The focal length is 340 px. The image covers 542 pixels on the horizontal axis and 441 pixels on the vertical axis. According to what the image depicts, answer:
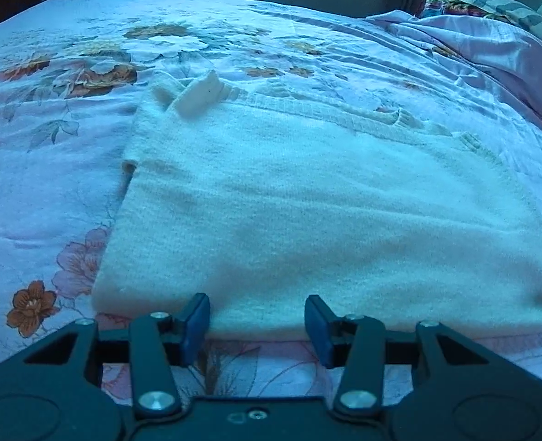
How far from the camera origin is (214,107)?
313 mm

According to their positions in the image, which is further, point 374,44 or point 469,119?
point 374,44

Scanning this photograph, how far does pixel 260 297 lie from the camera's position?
0.583 feet

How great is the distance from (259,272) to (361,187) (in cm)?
11.4

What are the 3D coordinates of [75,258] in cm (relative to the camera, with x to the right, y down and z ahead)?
(-11.5, 2.2, 17.6)

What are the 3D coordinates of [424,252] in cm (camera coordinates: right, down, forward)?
(10.9, 2.3, 22.6)

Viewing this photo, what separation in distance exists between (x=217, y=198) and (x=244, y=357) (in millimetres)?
103

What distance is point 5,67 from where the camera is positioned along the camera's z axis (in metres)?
0.368

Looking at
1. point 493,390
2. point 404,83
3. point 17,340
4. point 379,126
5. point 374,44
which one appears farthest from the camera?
point 374,44

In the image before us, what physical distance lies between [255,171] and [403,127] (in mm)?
237

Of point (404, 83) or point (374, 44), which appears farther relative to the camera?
point (374, 44)

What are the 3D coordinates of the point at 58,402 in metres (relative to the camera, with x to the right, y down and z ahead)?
(-0.042, 0.036, 0.051)

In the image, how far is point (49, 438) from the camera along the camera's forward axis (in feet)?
0.136

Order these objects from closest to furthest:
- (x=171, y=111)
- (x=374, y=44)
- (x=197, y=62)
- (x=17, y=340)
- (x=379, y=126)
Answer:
(x=17, y=340) → (x=171, y=111) → (x=379, y=126) → (x=197, y=62) → (x=374, y=44)

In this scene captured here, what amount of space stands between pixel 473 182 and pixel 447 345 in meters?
0.292

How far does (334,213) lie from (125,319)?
0.147 m

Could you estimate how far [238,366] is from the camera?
0.151 m

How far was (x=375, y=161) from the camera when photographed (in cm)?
29.7

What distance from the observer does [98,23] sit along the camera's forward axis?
57.9 centimetres

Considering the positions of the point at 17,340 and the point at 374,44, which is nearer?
the point at 17,340

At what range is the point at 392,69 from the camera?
1.851ft

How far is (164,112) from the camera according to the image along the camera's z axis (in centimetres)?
28.4

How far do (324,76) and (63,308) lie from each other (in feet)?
1.468
